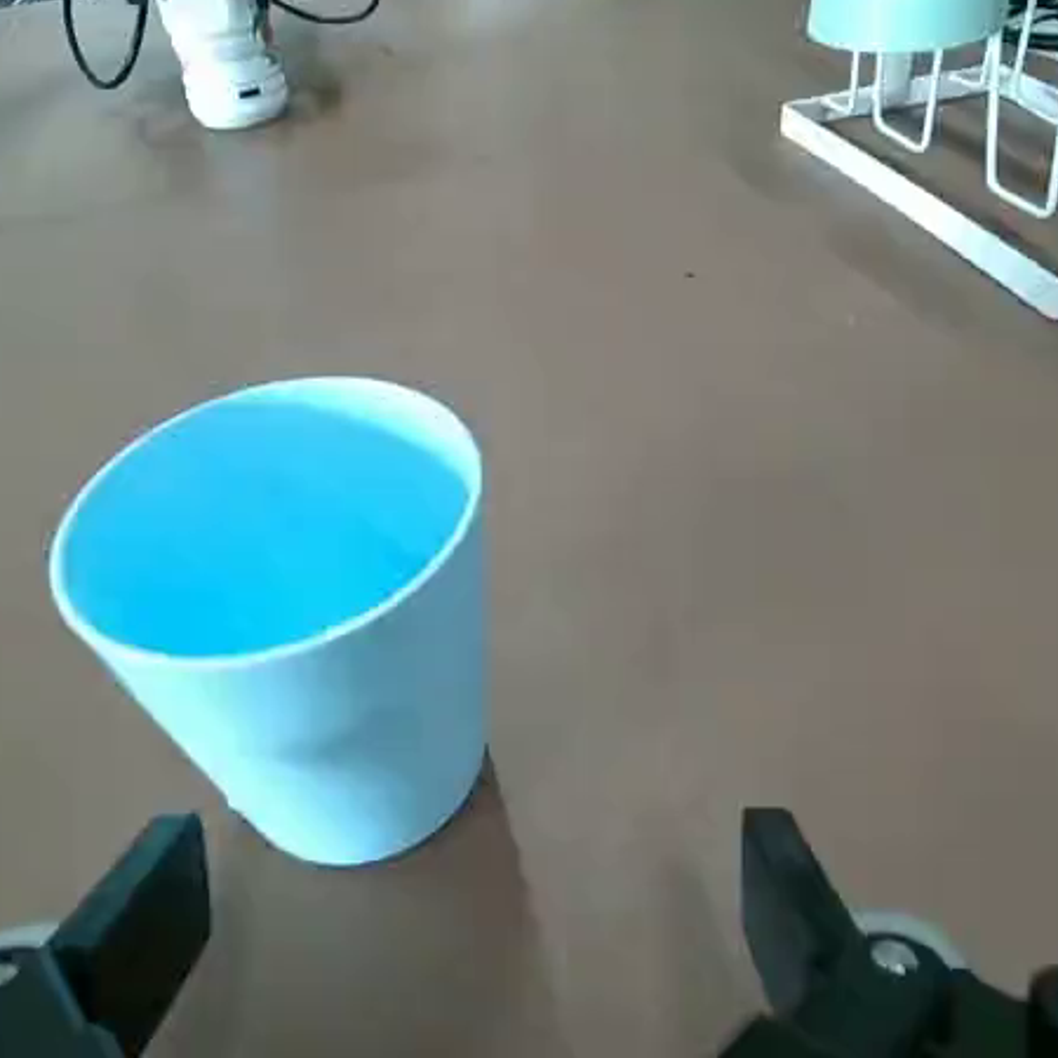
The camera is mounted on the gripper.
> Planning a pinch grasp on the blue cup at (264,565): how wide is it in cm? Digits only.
7.0
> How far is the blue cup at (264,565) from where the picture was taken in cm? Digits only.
20.3
